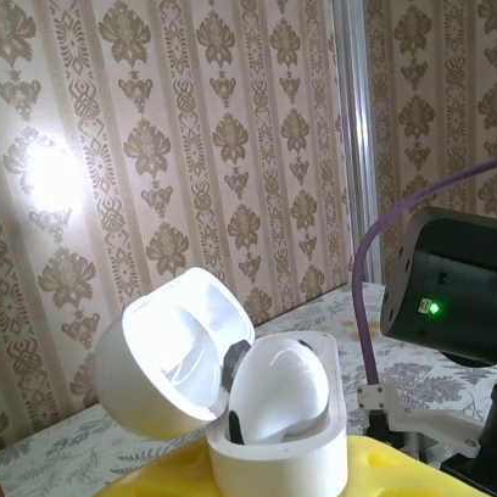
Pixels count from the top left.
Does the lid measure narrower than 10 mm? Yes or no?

no

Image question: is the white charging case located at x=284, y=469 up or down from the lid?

down

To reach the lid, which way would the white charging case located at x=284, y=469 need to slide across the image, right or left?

left

